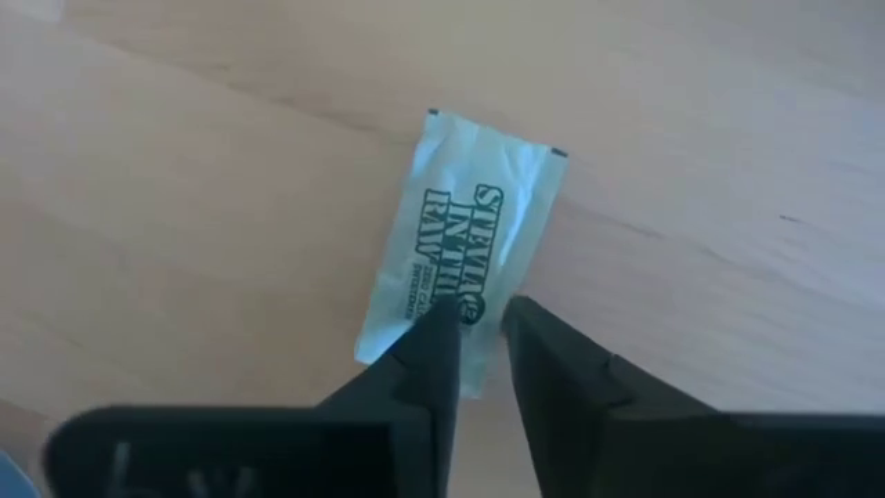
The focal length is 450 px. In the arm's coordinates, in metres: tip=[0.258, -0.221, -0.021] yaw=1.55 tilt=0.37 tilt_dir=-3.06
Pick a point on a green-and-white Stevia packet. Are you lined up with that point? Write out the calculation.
Green-and-white Stevia packet: pixel (457, 256)
Spot straight below the gripper: (486, 321)
Error right in the picture ≈ -0.007 m
Error up in the picture ≈ 0.017 m
Picture right, in the arm's axes = (cos(yaw), sin(yaw)) = (cos(1.55), sin(1.55)) = (0.021, 1.000)
Picture up, in the arm's axes = (-sin(yaw), cos(yaw)) = (-1.000, 0.021)
Move = error right × picture right + error up × picture up = -0.007 × (0.021, 1.000) + 0.017 × (-1.000, 0.021) = (-0.017, -0.007) m
Target = tip + move = (0.258, -0.221) + (-0.017, -0.007) = (0.241, -0.228) m
Distance to move = √((-0.017)² + (-0.007)²) = 0.018 m
Lined up (within 0.02 m)? 0.018 < 0.02, so yes
